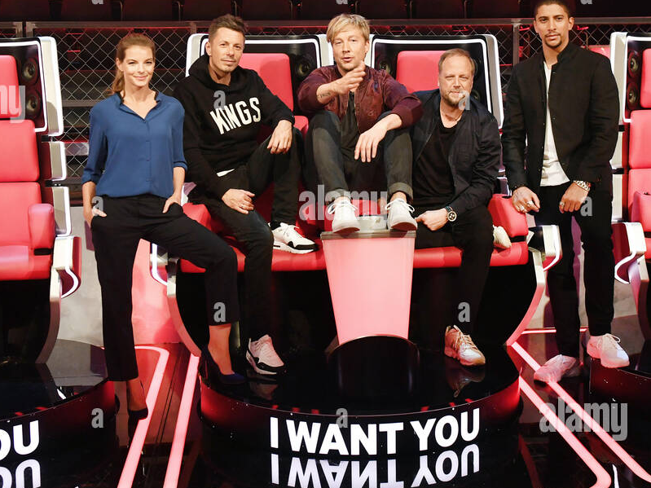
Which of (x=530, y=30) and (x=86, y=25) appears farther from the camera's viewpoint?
(x=530, y=30)

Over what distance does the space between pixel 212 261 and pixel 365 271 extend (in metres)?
0.53

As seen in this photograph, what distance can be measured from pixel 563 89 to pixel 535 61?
0.16 metres

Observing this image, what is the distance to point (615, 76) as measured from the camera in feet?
11.6

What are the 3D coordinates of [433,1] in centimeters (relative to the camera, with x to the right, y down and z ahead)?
(96, -214, 724)

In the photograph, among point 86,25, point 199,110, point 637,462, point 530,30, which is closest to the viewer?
point 637,462

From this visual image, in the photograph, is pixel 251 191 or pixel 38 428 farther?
pixel 251 191

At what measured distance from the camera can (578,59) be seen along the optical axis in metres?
3.11

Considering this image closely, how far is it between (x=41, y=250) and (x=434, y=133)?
157cm

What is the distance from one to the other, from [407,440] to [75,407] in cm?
106

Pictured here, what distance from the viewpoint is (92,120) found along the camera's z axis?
9.34 feet

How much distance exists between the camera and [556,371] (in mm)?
3190

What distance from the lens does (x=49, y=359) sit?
3.28 m

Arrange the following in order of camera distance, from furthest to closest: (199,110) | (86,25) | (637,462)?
(86,25)
(199,110)
(637,462)

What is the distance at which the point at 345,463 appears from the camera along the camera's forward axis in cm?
248

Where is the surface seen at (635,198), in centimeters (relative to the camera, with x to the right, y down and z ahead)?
(130, -19, 342)

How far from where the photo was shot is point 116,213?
2.74 meters

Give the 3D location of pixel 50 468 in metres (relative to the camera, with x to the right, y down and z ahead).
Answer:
(-0.82, 0.67, 2.48)

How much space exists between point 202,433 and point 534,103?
5.69 ft

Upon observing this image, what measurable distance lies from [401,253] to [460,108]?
2.45ft

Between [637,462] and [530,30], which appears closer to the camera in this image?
[637,462]

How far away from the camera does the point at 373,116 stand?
3.05 m

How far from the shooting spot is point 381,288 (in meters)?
2.65
